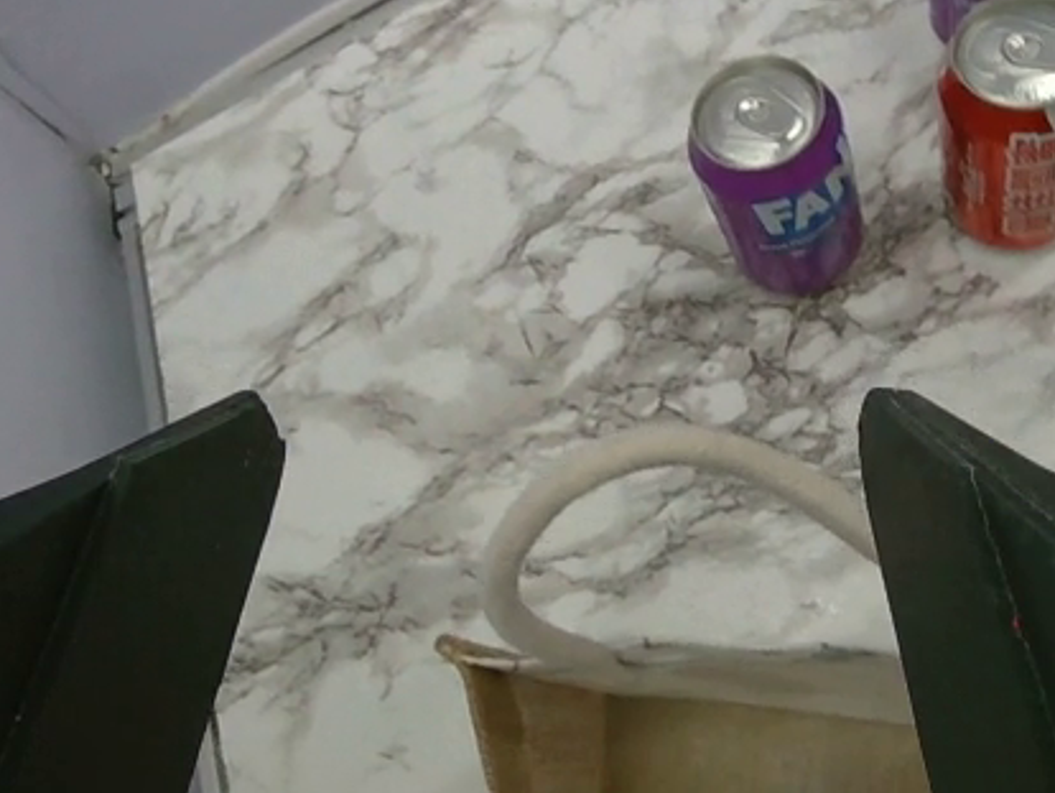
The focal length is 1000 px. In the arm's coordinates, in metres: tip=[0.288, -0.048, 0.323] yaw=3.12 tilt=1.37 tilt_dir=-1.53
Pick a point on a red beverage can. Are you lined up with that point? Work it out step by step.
Red beverage can: at (1028, 77)
Spot straight below the gripper: (826, 666)
Offset right in the picture ~ 0.109 m
Offset up in the picture ~ 0.186 m
Picture right, in the arm's axes = (cos(yaw), sin(yaw)) = (cos(3.12), sin(3.12)) = (-1.000, 0.022)
Picture up, in the arm's axes = (-sin(yaw), cos(yaw)) = (-0.022, -1.000)
Move = offset right * picture right + offset up * picture up = 0.109 * (-1.000, 0.022) + 0.186 * (-0.022, -1.000) = (-0.113, -0.184) m
Goal = tip + move = (0.288, -0.048) + (-0.113, -0.184) = (0.175, -0.232) m
Distance to move = sqrt((-0.113)**2 + (-0.184)**2) = 0.216 m
Lined up (within 0.02 m)? 0.216 >= 0.02, so no
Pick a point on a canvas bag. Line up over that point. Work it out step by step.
Canvas bag: at (666, 766)
Spot straight below the gripper: (826, 666)
Offset right in the picture ~ -0.070 m
Offset up in the picture ~ -0.037 m
Picture right, in the arm's axes = (cos(yaw), sin(yaw)) = (cos(3.12), sin(3.12)) = (-1.000, 0.022)
Picture up, in the arm's axes = (-sin(yaw), cos(yaw)) = (-0.022, -1.000)
Move = offset right * picture right + offset up * picture up = -0.070 * (-1.000, 0.022) + (-0.037) * (-0.022, -1.000) = (0.071, 0.035) m
Goal = tip + move = (0.288, -0.048) + (0.071, 0.035) = (0.359, -0.013) m
Distance to move = sqrt(0.071**2 + 0.035**2) = 0.079 m
Lined up to begin with (within 0.02 m)? 0.079 >= 0.02, so no
